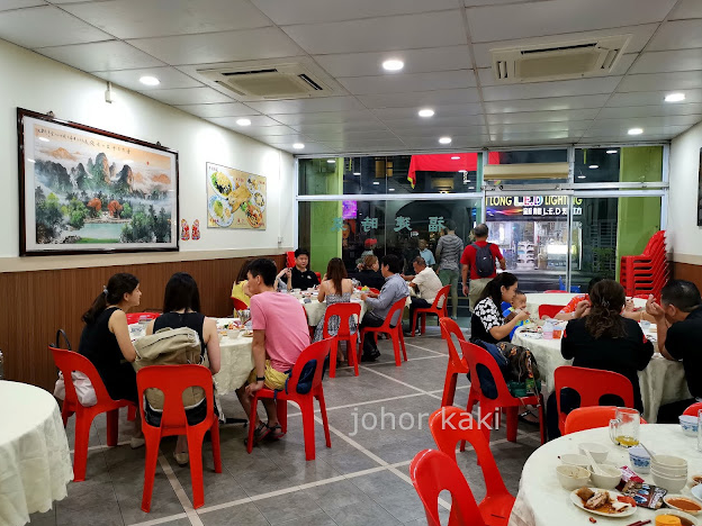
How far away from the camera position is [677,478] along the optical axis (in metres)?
1.66

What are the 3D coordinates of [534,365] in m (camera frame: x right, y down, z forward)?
(1.29, 0.72, 3.73)

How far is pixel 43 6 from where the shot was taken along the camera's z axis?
3611 mm

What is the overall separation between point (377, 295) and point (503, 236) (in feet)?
11.6

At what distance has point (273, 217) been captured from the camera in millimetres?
9345

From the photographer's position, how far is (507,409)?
3.98 metres

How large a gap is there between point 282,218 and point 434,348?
155 inches

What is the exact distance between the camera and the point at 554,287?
9.30m

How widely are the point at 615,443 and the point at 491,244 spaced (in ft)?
21.2

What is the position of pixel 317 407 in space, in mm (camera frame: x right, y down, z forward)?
(-303, 1317, 4833)

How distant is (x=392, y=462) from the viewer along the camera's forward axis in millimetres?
3669

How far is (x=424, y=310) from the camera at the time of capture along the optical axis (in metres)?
7.91

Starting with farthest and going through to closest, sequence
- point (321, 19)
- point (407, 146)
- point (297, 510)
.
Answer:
point (407, 146) > point (321, 19) > point (297, 510)

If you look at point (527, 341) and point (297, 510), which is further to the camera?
point (527, 341)

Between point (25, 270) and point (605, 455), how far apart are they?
180 inches

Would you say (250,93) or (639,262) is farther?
(639,262)

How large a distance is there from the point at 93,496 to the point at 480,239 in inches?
253

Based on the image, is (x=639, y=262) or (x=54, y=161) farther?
(x=639, y=262)

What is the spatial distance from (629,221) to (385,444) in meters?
6.84

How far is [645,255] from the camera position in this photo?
789 cm

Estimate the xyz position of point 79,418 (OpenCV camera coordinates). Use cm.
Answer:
(-173, 99, 337)

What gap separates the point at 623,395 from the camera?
9.05 ft

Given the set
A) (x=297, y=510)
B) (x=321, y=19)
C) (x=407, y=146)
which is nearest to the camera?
(x=297, y=510)
